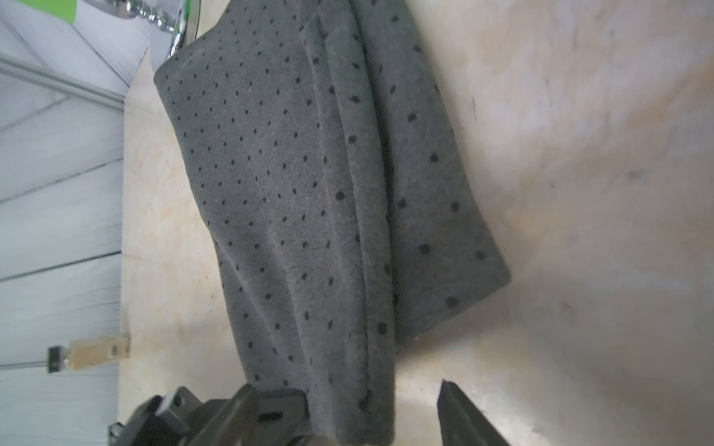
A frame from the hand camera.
(1) How far is the spot at (255, 319) away from the spot at (224, 219)?
[A] 81 millimeters
[B] 154 millimeters
[C] 42 millimeters
Solution: [A] 81 millimeters
(2) The spot at (388, 0) — depth?
[A] 36 millimeters
[B] 93 millimeters
[C] 58 millimeters
[D] 150 millimeters
Solution: [D] 150 millimeters
(3) Which one's further back, the spot at (495, 402) or the spot at (255, 319)?
[A] the spot at (495, 402)
[B] the spot at (255, 319)
Solution: [B] the spot at (255, 319)
